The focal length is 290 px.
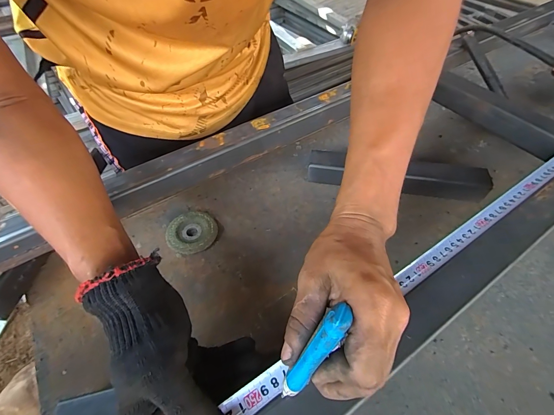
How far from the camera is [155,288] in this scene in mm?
245

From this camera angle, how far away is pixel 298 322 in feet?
0.645

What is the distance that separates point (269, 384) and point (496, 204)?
12.84 inches

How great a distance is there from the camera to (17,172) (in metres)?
0.243

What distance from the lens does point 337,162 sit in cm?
45.6

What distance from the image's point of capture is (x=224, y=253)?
1.319 ft

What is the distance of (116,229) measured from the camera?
0.270m

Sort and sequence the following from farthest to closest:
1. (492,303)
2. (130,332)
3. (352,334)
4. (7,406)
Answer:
1. (7,406)
2. (492,303)
3. (130,332)
4. (352,334)

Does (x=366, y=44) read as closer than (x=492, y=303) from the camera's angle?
Yes

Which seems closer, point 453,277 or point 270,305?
point 453,277

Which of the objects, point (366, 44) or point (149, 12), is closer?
point (149, 12)

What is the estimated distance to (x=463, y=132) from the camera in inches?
22.01

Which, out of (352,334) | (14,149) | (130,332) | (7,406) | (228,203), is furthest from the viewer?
(7,406)

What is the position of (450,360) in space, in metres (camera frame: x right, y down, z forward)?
(0.190, 0.167, 0.317)

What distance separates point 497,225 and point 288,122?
11.35 inches

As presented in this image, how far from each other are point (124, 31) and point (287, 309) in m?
0.348

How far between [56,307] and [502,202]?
1.816 feet

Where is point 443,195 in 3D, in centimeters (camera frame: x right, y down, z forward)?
(26.3, -1.9, 45.7)

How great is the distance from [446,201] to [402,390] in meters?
0.288

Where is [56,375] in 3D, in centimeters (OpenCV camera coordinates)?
(-23.3, 17.8, 30.7)

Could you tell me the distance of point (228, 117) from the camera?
471 mm

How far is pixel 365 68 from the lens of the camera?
252 mm

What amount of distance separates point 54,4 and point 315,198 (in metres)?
0.373
